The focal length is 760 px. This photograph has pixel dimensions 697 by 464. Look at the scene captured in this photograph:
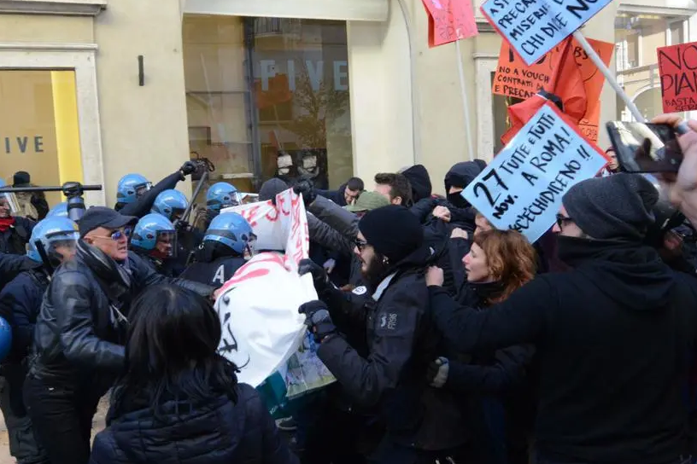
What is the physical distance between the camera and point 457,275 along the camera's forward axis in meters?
4.43

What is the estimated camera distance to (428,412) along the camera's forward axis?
3.19 metres

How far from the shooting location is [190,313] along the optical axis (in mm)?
2418

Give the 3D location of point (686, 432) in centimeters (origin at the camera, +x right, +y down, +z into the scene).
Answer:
(118, 70, 263)

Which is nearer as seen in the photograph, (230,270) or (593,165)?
(593,165)

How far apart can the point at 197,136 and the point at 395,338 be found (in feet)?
28.1

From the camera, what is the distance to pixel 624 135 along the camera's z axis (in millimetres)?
2765

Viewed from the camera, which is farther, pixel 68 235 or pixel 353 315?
pixel 68 235

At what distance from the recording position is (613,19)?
1209 centimetres

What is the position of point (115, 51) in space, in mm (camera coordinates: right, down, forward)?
(-2763, -2144, 8992)

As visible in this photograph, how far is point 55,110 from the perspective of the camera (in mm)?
9456

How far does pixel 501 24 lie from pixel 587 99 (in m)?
1.00

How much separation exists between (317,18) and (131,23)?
116 inches

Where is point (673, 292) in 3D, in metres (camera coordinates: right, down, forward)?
(1.08, 0.20, 2.52)

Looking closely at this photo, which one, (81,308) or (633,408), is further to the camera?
(81,308)

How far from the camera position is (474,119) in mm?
11290

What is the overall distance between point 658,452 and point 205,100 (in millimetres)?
9576

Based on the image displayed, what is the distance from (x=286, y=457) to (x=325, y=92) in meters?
9.70

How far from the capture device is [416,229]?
124 inches

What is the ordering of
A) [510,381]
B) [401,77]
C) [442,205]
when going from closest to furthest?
[510,381] < [442,205] < [401,77]

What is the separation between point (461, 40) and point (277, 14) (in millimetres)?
2726

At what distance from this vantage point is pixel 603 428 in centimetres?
246

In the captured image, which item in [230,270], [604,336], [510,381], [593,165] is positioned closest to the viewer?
[604,336]
